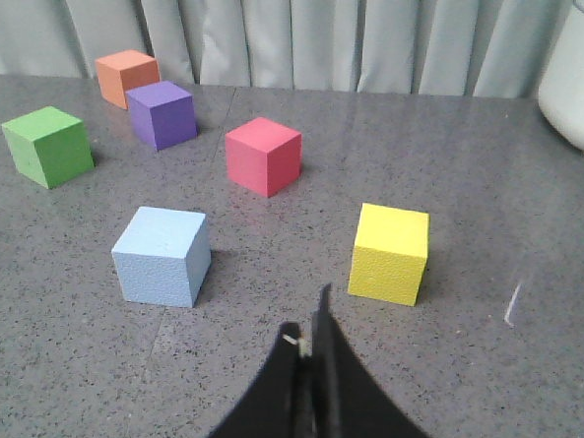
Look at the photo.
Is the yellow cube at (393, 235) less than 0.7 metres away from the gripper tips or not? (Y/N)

Y

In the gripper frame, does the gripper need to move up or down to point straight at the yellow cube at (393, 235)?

down

